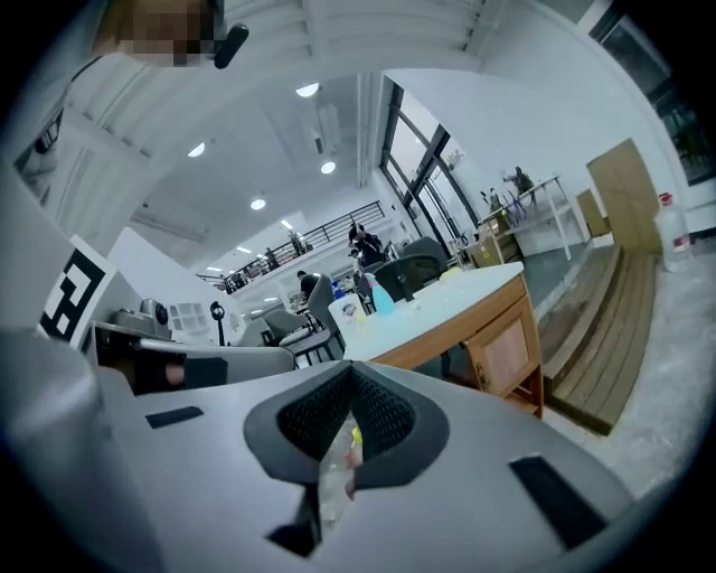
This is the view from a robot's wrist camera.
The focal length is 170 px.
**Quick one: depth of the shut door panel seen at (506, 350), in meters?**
That's 0.392 m.

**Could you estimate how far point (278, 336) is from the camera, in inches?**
62.3 in from the camera.

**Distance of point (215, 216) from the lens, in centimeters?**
It's roughly 487.9 cm from the lens.

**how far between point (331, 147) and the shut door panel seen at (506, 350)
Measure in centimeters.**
Looks like 618.9 cm.

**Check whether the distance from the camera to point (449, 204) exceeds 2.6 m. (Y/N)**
Y.

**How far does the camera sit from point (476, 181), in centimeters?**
245.7 cm from the camera.

